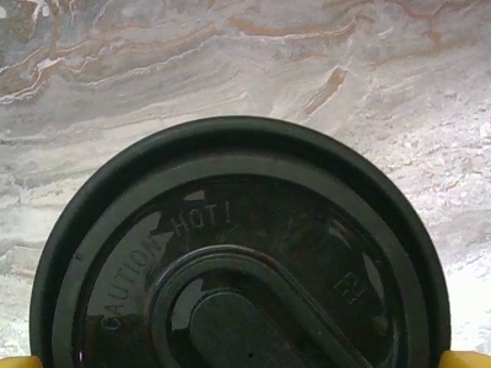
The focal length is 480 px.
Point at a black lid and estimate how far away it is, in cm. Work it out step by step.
Pixel: (241, 313)
Endpoints: (32, 306), (447, 306)
Span in the image = 447 - 32 = 415 px
True span ≈ 8.4 cm
Distance = focal length · true span / span in the image = 480 · 8.4 / 415 = 9.7 cm
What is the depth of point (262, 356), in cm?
8.9
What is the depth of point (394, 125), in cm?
20.2
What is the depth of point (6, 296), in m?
0.194
